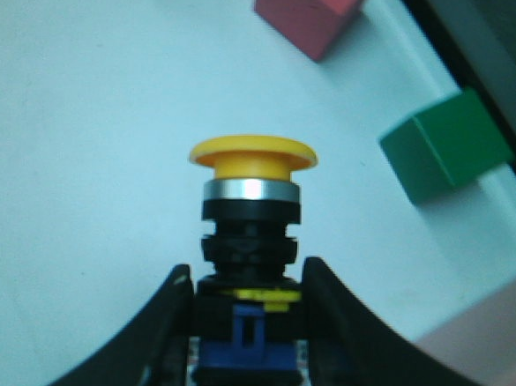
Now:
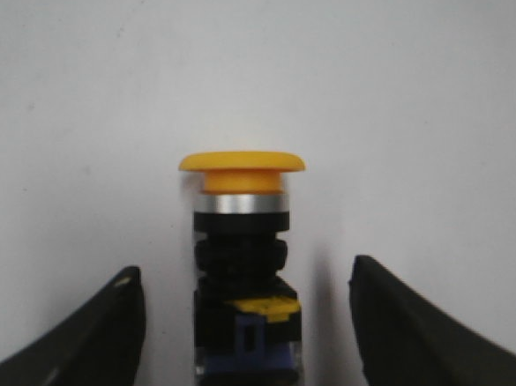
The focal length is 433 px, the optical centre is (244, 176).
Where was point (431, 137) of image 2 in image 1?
[211, 89]
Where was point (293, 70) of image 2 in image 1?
[122, 85]
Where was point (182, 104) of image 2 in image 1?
[70, 123]
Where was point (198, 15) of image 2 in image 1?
[61, 77]
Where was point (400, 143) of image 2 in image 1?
[195, 98]
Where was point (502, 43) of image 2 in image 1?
[229, 29]
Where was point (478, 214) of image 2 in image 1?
[253, 118]
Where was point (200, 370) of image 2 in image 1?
moved
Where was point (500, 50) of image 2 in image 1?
[230, 32]
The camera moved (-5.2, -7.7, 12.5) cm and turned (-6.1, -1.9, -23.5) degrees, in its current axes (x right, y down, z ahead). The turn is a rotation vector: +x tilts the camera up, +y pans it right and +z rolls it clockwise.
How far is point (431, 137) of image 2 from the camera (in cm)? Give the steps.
Match in image 1: (211, 89)
Lens distortion: small
Corrected for the turn = (211, 89) rotated by (6.1, 1.9, 23.5) degrees = (272, 38)
Disparity in x = 272 - 431 = -159 px
Pixels from centre = 272 - 244 = 28 px
Depth = (focal length × move right - pixels from centre × move ahead) / disparity = (433 × (-5.2) - 28 × 12.5) / (-159) = (-2251.6 - 350) / (-159) = -2601.6 / (-159) = 16.4 cm
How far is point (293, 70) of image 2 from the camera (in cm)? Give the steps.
Match in image 1: (122, 85)
Lens distortion: small
Corrected for the turn = (122, 85) rotated by (6.1, 1.9, 23.5) degrees = (190, -2)
Disparity in x = 190 - 293 = -103 px
Pixels from centre = 190 - 244 = -54 px
Depth = (focal length × move right - pixels from centre × move ahead) / disparity = (433 × (-5.2) - (-54) × 12.5) / (-103) = (-2251.6 - (-675)) / (-103) = -1576.6 / (-103) = 15.3 cm
